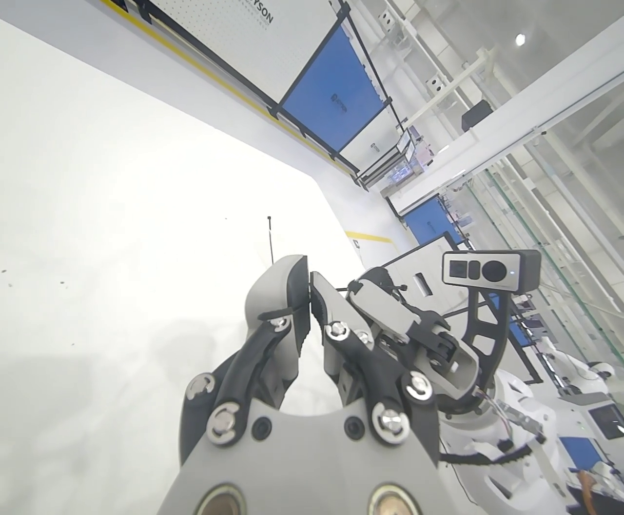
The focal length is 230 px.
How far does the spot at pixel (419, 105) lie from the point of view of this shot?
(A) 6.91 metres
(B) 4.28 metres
(B)
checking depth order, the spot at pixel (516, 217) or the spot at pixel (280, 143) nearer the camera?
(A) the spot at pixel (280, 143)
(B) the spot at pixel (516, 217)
(A)
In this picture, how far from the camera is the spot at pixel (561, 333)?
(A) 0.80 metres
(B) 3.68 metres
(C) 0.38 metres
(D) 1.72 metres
(B)
